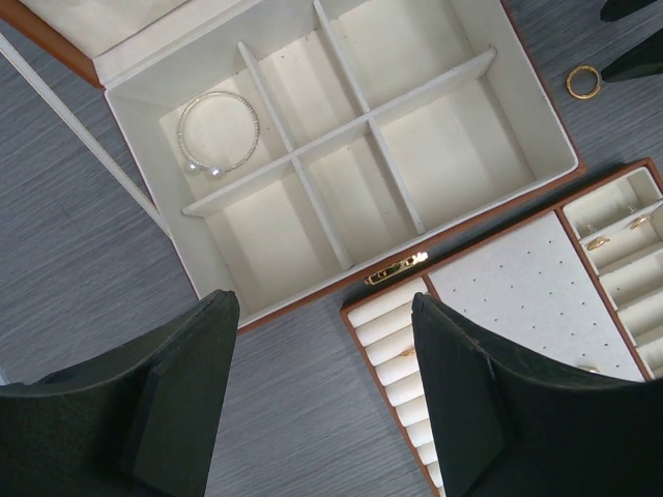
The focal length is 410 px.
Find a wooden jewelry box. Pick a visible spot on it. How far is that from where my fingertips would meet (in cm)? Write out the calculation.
Where the fingertips would meet: pixel (323, 300), depth: about 14.9 cm
Wooden jewelry box: pixel (408, 118), depth: about 27.5 cm
Forward = object depth - fingertip depth = 27.5 - 14.9 = 12.6 cm
Right of the fingertips: about 5.5 cm
Down from the fingertips: about -10.8 cm
Distance = sqrt(forward^2 + right^2 + down^2) = sqrt(12.6^2 + 5.5^2 + (-10.8)^2) = 17.5 cm
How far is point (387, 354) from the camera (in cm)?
26.8
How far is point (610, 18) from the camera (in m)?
0.234
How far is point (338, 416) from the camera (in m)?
0.294
